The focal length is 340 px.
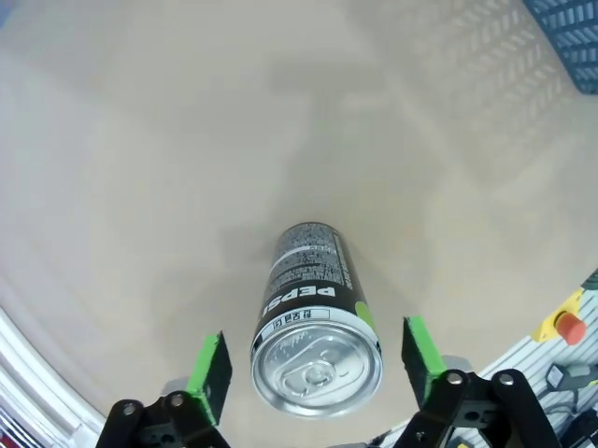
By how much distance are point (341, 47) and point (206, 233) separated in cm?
17.1

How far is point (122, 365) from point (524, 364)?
1.932 ft

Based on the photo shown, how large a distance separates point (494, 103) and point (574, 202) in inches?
4.99

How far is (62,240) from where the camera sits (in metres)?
0.253

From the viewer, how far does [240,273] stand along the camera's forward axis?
263 millimetres

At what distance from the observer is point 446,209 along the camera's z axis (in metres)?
0.247

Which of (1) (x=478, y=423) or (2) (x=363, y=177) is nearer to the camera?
(1) (x=478, y=423)

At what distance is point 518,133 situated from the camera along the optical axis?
227mm

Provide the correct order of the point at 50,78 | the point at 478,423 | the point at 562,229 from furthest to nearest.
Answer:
1. the point at 562,229
2. the point at 50,78
3. the point at 478,423

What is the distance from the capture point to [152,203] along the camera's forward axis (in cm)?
24.4

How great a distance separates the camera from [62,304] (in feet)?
0.898

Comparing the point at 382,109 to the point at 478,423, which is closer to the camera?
the point at 478,423

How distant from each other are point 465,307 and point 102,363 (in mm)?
363

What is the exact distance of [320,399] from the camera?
12.7 cm

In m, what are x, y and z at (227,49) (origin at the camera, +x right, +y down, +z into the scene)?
(-0.056, -0.137, 0.210)

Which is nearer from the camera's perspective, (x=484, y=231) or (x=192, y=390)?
(x=192, y=390)

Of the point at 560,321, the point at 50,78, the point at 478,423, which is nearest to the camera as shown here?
the point at 478,423

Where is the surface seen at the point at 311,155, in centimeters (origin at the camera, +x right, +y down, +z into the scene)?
(0.4, -6.1, 23.4)

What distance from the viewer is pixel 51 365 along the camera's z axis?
0.299 m

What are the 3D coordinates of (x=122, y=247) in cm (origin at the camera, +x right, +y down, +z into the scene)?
(-15.3, 0.5, 25.5)

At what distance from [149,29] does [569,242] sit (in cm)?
40.8

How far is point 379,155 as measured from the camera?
9.22 inches

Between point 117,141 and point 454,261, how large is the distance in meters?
0.288
